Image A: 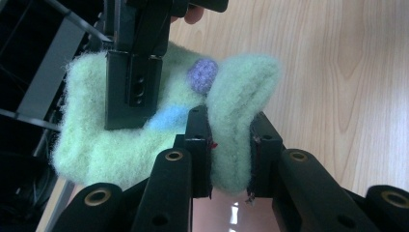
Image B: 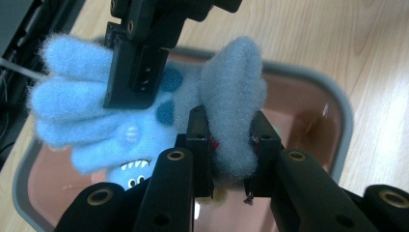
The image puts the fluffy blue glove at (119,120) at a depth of 112 millimetres.
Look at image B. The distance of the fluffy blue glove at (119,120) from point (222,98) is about 61 millimetres.
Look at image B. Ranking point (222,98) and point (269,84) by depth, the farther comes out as point (269,84).
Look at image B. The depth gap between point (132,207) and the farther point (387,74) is 136 millimetres.
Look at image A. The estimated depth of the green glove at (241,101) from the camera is 84 millimetres.
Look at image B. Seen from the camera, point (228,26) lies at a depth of 279 millimetres.
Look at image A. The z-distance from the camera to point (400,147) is 179 millimetres.
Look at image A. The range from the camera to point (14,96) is 1378 millimetres.
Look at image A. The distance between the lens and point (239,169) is 83 millimetres.
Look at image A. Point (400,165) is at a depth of 175 millimetres.
